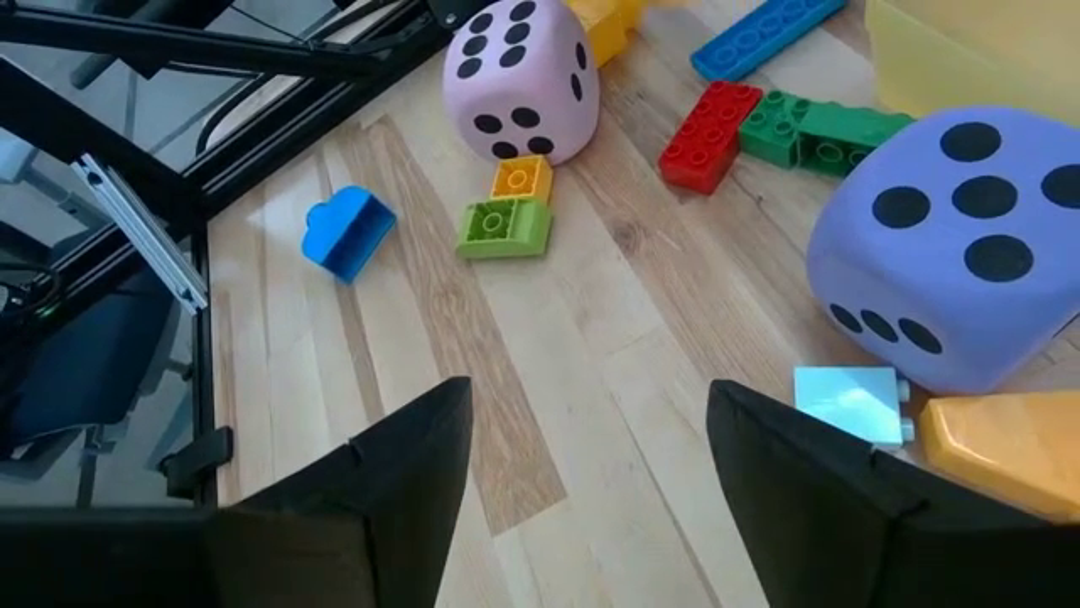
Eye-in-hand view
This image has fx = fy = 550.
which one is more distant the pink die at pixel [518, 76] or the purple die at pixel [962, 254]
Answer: the pink die
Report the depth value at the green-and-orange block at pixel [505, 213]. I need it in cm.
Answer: 35.0 cm
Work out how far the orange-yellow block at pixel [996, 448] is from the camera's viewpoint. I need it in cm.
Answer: 19.0 cm
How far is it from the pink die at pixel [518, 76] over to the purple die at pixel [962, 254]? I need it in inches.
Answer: 9.0 in
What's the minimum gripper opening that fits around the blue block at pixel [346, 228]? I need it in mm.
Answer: 59 mm
